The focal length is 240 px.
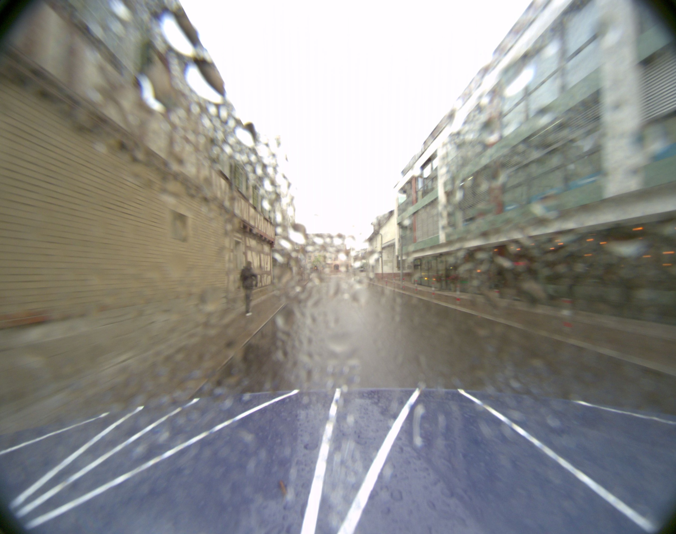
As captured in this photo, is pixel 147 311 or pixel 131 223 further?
pixel 147 311

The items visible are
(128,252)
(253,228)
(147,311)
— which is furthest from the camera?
(253,228)

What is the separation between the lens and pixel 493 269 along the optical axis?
13506 mm

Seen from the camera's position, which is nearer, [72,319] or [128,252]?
[72,319]

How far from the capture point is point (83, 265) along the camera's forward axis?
10.6ft

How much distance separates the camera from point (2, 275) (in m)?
2.42

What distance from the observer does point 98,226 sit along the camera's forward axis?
3.49m

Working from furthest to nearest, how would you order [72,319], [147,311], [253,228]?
1. [253,228]
2. [147,311]
3. [72,319]

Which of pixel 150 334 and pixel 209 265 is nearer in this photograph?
pixel 150 334

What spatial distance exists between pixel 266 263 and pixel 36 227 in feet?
38.2

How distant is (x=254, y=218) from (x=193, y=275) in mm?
5800

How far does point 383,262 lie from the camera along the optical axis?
91.5ft

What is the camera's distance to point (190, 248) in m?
5.91

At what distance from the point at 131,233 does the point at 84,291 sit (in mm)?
1230

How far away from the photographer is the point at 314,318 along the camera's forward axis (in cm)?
794

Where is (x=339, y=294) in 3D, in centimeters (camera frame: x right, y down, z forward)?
(2, 151, 1469)

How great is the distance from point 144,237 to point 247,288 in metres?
3.48

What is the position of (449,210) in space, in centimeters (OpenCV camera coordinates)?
(617, -335, 1333)

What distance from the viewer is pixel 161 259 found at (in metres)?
4.83

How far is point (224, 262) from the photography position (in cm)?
821

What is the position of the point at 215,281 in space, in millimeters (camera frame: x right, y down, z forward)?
(-3790, 361, 7242)

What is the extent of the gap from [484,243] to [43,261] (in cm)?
1261

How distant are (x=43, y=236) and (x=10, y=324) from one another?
3.36 feet
